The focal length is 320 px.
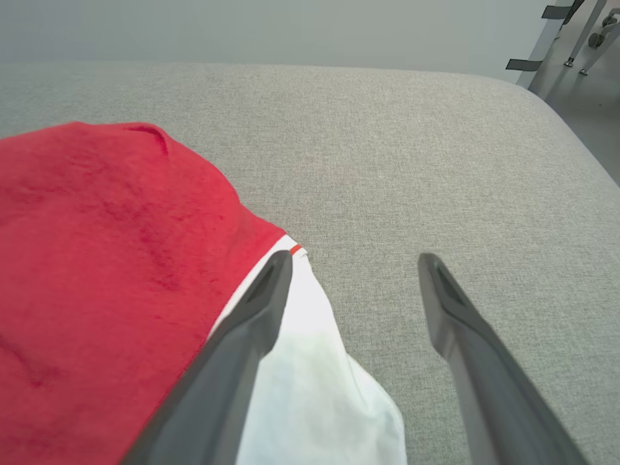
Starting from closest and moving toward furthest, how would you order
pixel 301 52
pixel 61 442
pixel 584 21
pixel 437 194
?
1. pixel 61 442
2. pixel 437 194
3. pixel 301 52
4. pixel 584 21

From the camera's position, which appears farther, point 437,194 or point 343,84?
point 343,84

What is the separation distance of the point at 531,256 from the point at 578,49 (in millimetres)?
1781

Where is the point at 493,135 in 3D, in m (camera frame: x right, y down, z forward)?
(0.180, -0.096, 0.293)

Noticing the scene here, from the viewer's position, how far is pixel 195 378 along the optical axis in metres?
0.07

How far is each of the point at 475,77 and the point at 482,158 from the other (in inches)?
7.02

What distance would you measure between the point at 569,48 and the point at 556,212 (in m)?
1.86

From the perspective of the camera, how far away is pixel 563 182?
259 mm

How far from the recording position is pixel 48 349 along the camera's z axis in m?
0.14

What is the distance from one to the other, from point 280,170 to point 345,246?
83 mm

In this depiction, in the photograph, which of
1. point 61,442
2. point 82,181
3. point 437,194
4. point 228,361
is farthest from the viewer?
point 437,194

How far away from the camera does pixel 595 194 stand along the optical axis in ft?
0.83

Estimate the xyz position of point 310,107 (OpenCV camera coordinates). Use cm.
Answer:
(0.1, -12.0, 30.6)

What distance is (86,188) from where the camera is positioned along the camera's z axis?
0.533ft

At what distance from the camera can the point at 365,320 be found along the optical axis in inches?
7.16

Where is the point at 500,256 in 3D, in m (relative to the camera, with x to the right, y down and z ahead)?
(0.132, 0.017, 0.208)

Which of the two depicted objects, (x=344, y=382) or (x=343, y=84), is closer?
(x=344, y=382)

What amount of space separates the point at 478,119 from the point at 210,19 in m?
0.47

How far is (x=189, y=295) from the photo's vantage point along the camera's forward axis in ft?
0.54

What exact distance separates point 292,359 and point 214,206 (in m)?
0.09

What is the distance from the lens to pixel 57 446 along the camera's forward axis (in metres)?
0.14

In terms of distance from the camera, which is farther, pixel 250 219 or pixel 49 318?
pixel 250 219

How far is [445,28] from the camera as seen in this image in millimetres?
519
